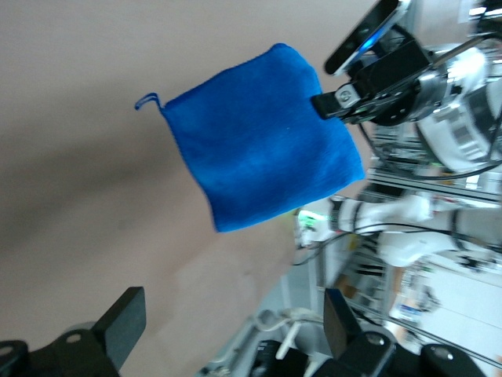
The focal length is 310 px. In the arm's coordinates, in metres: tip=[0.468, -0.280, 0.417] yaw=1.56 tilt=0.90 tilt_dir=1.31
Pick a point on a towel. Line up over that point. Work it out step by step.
Towel: at (263, 150)
Going straight down, the gripper lands at: (12, 186)
Error right in the picture ≈ 0.166 m
Error up in the picture ≈ 0.055 m
Picture right, in the arm's axes = (cos(yaw), sin(yaw)) = (cos(1.56), sin(1.56)) = (0.011, 1.000)
Picture up, in the arm's axes = (-sin(yaw), cos(yaw)) = (-1.000, 0.011)
Move = error right × picture right + error up × picture up = 0.166 × (0.011, 1.000) + 0.055 × (-1.000, 0.011) = (-0.053, 0.167) m
New position = tip + move = (0.468, -0.280) + (-0.053, 0.167) = (0.415, -0.113) m
Length of the move = √((-0.053)² + 0.167²) = 0.175 m
Lined up already (within 0.02 m)? 0.175 ≥ 0.02, so no
